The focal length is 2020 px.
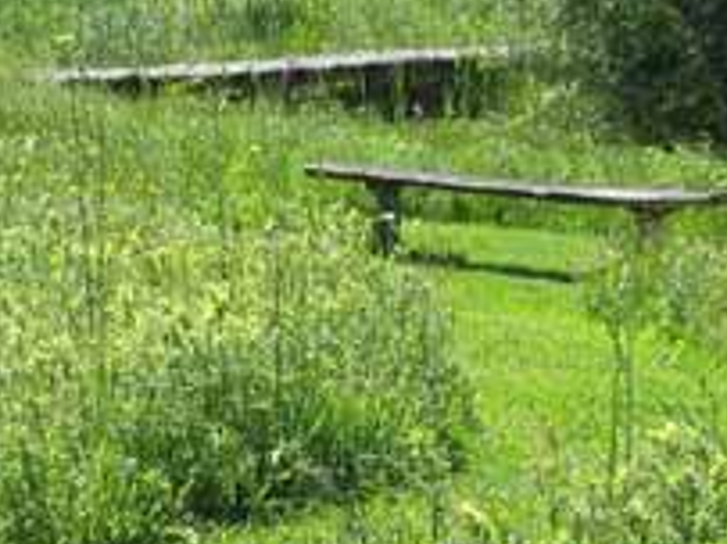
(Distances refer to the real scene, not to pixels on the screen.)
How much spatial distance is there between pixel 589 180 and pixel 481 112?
5.80 m

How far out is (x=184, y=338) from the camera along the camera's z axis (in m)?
6.89

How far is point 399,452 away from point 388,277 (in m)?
1.47

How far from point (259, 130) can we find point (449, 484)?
7.07m

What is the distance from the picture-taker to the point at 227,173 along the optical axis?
1134 centimetres

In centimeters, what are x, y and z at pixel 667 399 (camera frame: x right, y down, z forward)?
(118, 50, 809)

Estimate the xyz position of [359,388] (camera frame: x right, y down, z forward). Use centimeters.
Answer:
(-2, 41, 718)

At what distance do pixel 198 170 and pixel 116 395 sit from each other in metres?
5.04

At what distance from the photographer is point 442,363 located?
25.4 feet

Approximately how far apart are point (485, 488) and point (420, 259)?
15.2 ft

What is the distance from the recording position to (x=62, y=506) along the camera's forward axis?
6139 mm

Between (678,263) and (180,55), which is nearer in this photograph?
(678,263)

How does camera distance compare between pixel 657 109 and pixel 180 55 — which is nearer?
pixel 657 109

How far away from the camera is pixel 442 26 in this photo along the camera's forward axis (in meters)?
23.6

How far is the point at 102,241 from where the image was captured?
822cm

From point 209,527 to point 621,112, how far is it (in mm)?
11612

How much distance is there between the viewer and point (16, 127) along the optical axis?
513 inches

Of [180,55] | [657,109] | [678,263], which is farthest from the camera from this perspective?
[180,55]

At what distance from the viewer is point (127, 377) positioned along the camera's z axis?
6.73 meters

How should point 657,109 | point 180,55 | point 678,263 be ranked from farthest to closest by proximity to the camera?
point 180,55
point 657,109
point 678,263

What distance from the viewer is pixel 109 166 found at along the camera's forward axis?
36.7ft

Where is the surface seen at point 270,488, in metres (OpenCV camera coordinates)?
(-0.31, 0.72, 6.71)
